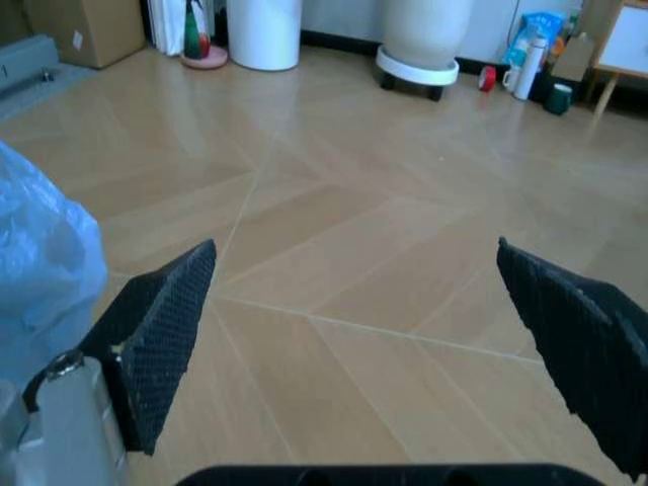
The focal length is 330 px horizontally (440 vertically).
Compared with point (x=296, y=395), is point (x=69, y=63) closer to the camera? (yes/no)
no
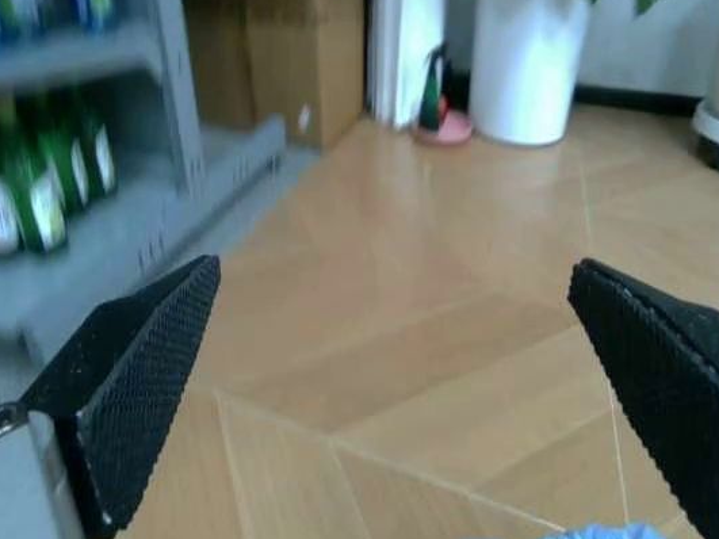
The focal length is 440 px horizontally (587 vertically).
Compared with point (x=477, y=183), is point (x=574, y=420) closer to the camera? (yes/no)
yes
